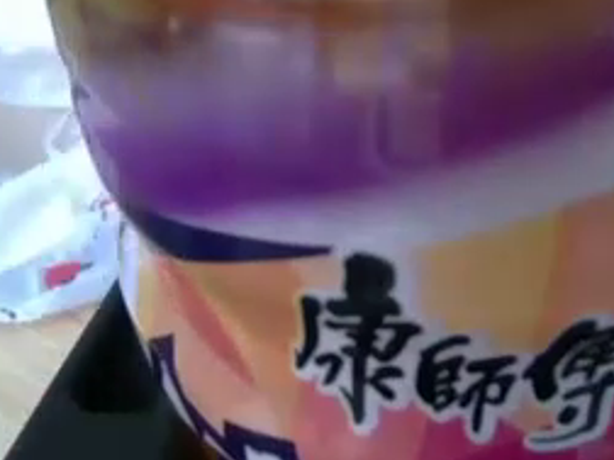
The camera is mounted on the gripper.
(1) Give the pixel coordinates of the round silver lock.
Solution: Not in the image
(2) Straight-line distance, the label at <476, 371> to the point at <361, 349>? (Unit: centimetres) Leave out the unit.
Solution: 0.9
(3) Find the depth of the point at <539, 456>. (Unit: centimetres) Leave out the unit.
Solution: 6.8
